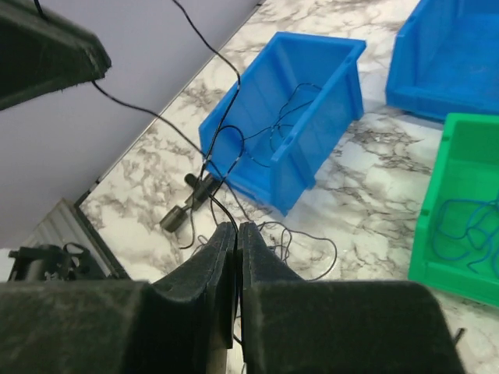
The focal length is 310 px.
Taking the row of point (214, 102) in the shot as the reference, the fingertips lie below it.
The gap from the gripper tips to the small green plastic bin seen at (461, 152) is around 13 inches.
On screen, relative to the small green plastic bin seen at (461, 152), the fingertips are lower.
